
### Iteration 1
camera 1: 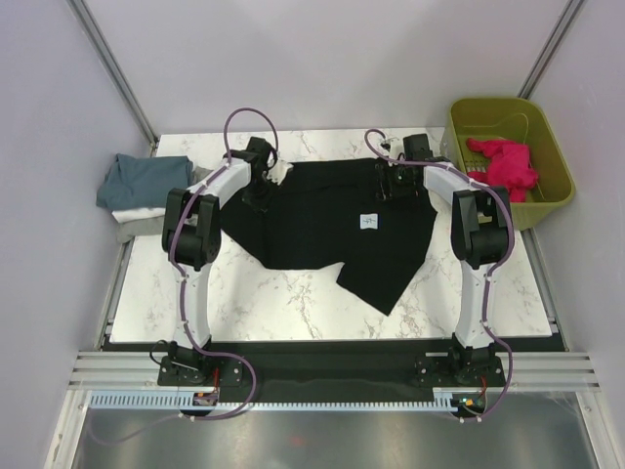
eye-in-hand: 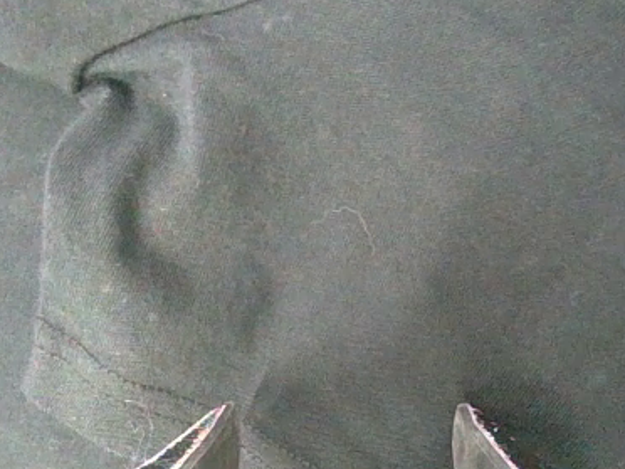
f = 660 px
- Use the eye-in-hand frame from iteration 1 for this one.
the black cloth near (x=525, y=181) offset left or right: 4 cm right

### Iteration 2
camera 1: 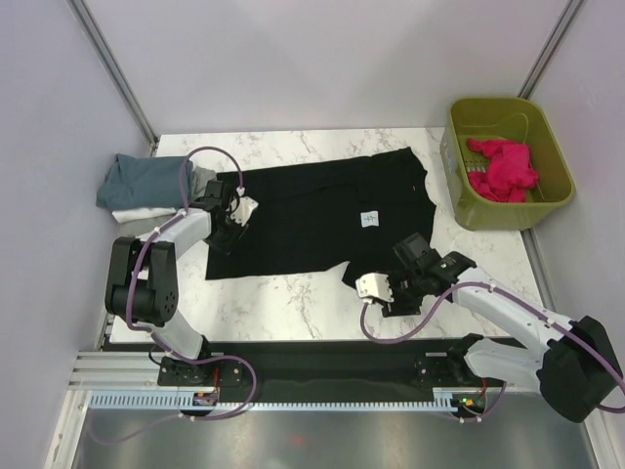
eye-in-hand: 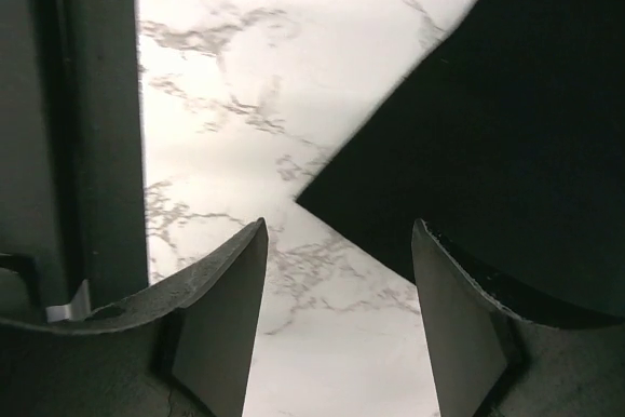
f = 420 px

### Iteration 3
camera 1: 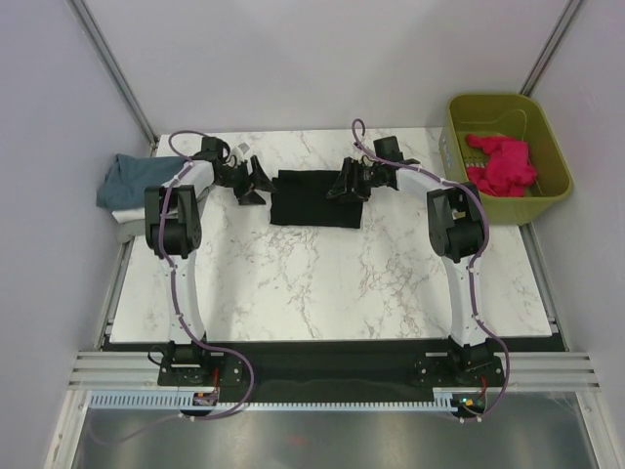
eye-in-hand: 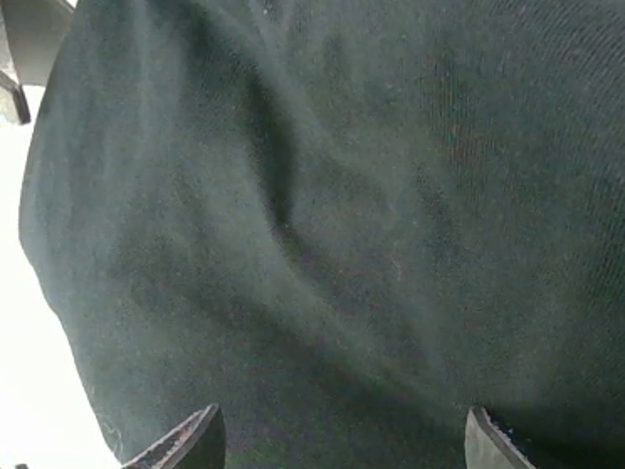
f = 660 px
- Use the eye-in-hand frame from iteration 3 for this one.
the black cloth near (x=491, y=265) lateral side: Right
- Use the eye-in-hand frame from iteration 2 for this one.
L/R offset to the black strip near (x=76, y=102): 10 cm left
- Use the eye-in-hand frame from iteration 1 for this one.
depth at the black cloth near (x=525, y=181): 14 cm
